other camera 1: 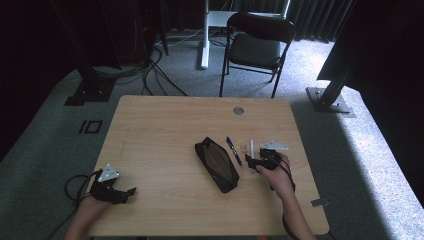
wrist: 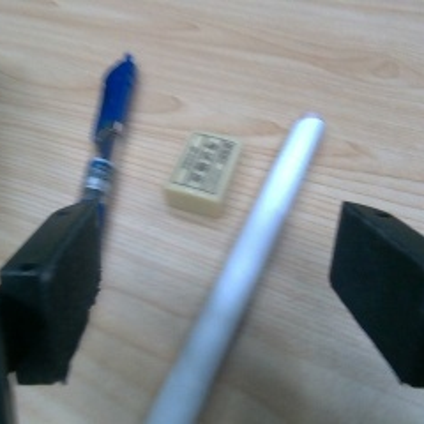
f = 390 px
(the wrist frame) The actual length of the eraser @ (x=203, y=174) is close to 34 mm.
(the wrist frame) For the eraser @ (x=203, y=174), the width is 22 mm.
